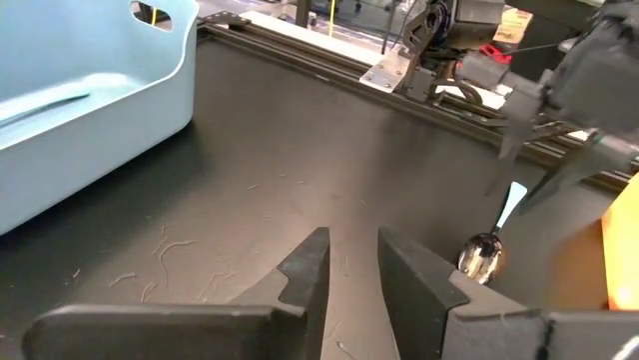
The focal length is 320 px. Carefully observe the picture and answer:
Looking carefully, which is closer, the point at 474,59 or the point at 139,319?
the point at 139,319

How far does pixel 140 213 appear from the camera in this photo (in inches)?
10.49

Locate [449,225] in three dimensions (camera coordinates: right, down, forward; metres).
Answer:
(0.123, 0.041, 0.312)

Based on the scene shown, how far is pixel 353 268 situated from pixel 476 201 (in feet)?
0.553

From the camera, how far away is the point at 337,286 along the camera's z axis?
0.813 feet

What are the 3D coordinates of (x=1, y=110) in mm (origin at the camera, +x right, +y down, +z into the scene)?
(-318, -72, 318)

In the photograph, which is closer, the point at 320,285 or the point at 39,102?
the point at 320,285

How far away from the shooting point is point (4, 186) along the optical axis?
0.205 meters

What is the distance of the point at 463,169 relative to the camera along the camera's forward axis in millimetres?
380

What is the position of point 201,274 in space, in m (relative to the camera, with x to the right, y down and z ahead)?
(-0.089, 0.067, 0.237)

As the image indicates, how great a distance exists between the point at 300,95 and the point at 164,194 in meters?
0.231

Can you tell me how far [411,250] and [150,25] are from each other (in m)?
0.382

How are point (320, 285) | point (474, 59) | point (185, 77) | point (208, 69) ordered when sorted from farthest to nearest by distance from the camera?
point (208, 69) → point (185, 77) → point (474, 59) → point (320, 285)

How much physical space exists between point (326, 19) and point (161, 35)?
10.043 feet

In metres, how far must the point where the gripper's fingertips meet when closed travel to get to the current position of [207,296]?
0.160

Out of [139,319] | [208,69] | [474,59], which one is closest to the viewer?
[139,319]

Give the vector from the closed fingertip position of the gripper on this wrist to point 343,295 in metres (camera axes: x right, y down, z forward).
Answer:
(0.006, 0.065, 0.133)

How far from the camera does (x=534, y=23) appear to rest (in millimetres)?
663

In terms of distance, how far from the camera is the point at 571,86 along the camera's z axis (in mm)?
211

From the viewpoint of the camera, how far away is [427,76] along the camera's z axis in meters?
0.421

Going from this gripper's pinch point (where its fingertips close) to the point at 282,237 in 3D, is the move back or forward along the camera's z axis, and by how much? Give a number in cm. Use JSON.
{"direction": "forward", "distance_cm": 16.2}

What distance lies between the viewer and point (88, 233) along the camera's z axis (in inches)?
9.70

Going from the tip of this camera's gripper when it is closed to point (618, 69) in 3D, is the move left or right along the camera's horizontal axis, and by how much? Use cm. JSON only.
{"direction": "right", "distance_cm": 16.4}

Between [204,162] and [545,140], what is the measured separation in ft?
1.427

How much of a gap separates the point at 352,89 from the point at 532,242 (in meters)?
0.301

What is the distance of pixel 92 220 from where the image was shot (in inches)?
10.04
